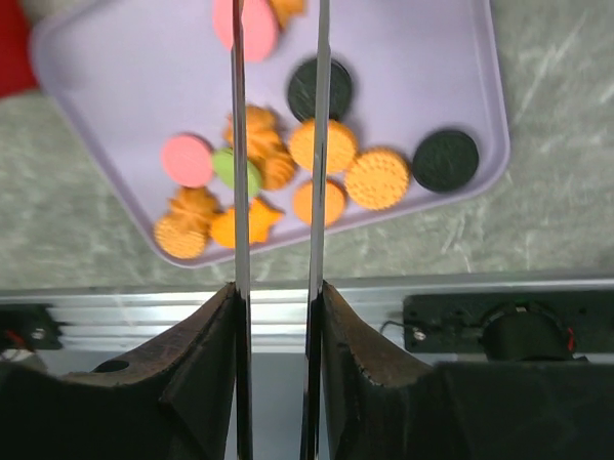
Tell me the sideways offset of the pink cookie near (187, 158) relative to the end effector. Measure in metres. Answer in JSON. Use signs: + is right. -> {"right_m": -0.082}
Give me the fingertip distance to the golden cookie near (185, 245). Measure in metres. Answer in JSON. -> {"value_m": 0.238}
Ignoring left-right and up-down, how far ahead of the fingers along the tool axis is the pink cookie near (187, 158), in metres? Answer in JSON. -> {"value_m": 0.179}
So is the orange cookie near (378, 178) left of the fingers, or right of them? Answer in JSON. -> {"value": "right"}
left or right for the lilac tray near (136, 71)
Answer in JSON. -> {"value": "left"}
